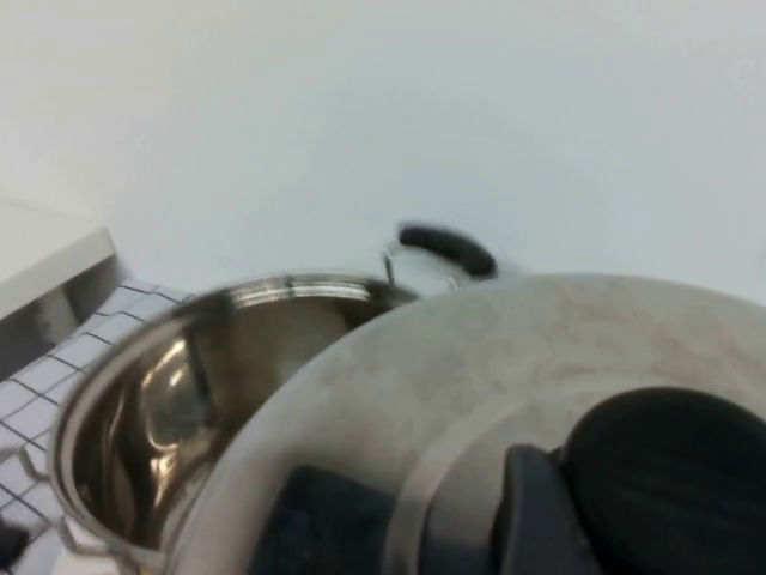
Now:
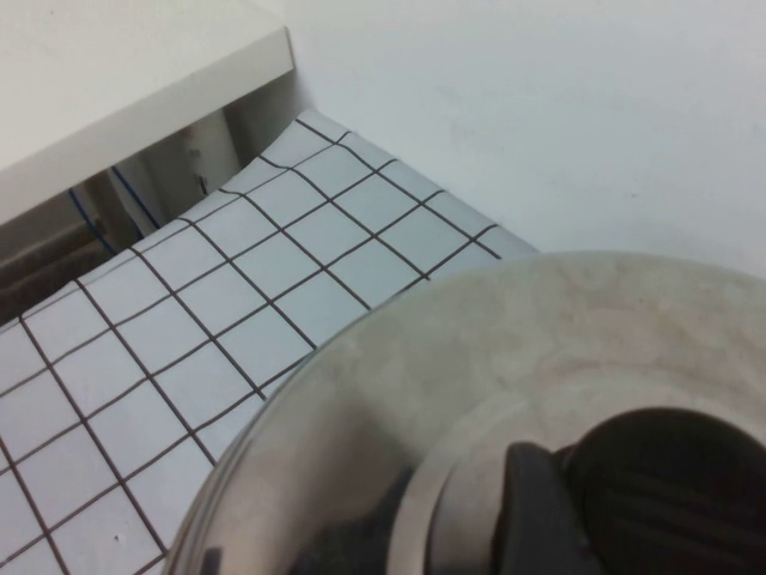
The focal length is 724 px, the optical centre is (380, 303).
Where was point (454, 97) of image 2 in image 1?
[218, 240]
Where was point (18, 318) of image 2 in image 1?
out of view
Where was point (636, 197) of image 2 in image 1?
[325, 267]
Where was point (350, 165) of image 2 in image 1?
[162, 303]
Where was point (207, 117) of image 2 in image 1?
[52, 294]
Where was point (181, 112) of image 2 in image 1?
[33, 287]
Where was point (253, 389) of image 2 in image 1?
hidden
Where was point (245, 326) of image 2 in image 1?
hidden
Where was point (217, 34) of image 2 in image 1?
[54, 236]
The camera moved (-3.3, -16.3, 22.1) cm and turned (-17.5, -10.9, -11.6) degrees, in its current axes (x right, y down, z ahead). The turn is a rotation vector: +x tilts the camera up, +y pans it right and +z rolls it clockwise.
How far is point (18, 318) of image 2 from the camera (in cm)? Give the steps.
In image 1: out of view, so can't triangulate
Depth by eye ≈ 45.8 cm
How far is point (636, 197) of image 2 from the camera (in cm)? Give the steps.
In image 1: (325, 267)
Lens distortion: small
With the camera's turn undone = (325, 267) rotated by (17.5, 10.9, 11.6) degrees = (497, 38)
Disparity in y = 38 − 197 = -159 px
Pixels from centre = 38 − 303 = -265 px
Depth = (focal length × move down − pixels from centre × move ahead) / disparity = (724 × (-16.3) − (-265) × 22.1) / (-159) = (-11801.2 − (-5856.5)) / (-159) = -5944.7 / (-159) = 37.4 cm
